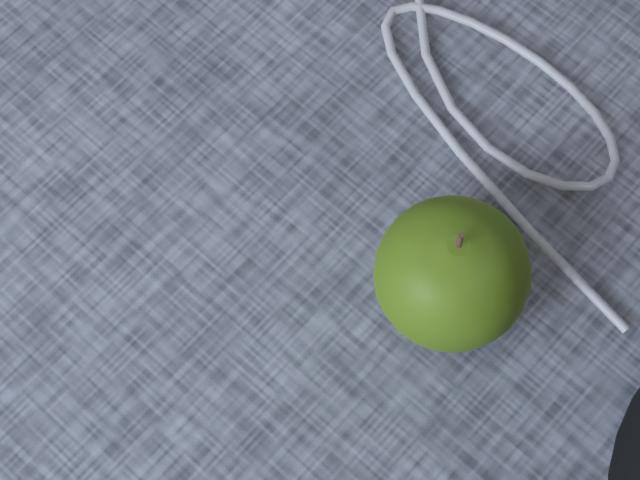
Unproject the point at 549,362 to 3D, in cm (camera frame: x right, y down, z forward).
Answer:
(9.9, 5.3, 53.1)

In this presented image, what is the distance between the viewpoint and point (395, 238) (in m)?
0.500

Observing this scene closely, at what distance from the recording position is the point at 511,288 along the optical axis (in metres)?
0.492

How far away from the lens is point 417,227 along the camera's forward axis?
49.6 cm

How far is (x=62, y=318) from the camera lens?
542 millimetres

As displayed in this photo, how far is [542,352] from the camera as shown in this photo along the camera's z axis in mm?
533

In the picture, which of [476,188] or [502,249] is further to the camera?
[476,188]

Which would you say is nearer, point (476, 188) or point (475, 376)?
point (475, 376)

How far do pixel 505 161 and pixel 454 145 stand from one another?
0.96 inches

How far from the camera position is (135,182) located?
56.8 cm

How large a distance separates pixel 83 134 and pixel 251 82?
83mm

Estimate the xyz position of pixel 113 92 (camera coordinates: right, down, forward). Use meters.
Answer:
(-0.098, -0.070, 0.587)

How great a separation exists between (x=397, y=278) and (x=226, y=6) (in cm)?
18.8

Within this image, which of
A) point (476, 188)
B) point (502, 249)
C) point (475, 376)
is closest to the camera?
point (502, 249)

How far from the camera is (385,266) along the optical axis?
50.1 centimetres

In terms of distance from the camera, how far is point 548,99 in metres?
0.583

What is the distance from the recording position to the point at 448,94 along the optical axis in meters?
0.580

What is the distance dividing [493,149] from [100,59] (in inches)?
7.60

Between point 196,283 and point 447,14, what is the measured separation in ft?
0.593

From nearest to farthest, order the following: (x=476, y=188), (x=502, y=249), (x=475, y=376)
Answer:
(x=502, y=249)
(x=475, y=376)
(x=476, y=188)

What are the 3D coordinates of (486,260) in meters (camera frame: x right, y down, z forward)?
(0.066, 0.008, 0.487)
